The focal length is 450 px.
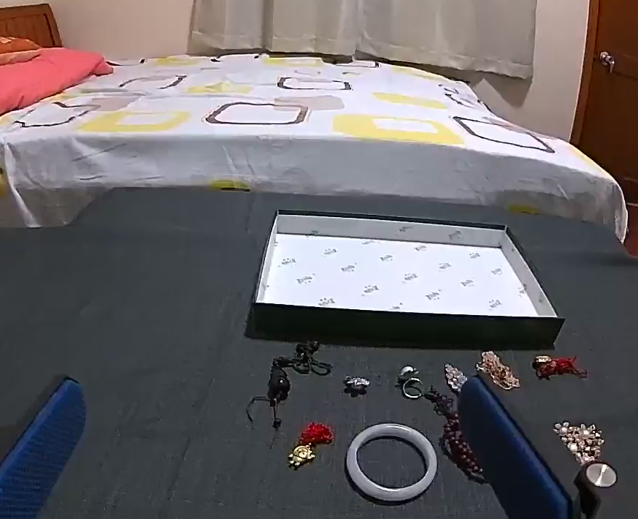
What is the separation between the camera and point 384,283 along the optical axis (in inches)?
20.48

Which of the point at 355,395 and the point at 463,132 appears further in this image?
the point at 463,132

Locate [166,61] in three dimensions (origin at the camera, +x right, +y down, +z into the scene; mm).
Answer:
(-690, -922, 1861)

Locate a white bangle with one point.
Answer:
(392, 463)

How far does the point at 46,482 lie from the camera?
7.6cm

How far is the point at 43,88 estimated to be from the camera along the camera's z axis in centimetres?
120.9

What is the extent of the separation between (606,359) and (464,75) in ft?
6.428

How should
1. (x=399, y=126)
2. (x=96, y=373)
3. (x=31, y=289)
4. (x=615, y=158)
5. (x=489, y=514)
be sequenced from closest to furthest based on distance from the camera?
(x=489, y=514) < (x=96, y=373) < (x=31, y=289) < (x=399, y=126) < (x=615, y=158)

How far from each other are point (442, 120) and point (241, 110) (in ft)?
1.541

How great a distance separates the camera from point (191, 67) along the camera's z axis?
165.2cm

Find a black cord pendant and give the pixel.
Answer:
[285,386]

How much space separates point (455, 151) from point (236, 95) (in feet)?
2.109

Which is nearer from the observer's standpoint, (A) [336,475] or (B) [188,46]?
(A) [336,475]

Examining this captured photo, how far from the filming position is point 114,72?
1.652m

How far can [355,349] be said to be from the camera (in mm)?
425

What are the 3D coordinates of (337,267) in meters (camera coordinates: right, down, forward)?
(0.023, 0.010, 0.545)

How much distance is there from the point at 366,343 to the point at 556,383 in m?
0.199

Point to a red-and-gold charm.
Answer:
(310, 442)

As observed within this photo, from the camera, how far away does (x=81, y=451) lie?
0.953 ft

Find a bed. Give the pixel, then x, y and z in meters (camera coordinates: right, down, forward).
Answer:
(201, 134), at (-0.220, -0.237, 0.806)

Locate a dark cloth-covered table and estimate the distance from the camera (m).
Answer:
(128, 514), 0.254 m

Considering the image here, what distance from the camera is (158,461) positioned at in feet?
0.974

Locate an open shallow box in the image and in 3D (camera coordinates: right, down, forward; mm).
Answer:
(514, 240), at (271, -26, 578)
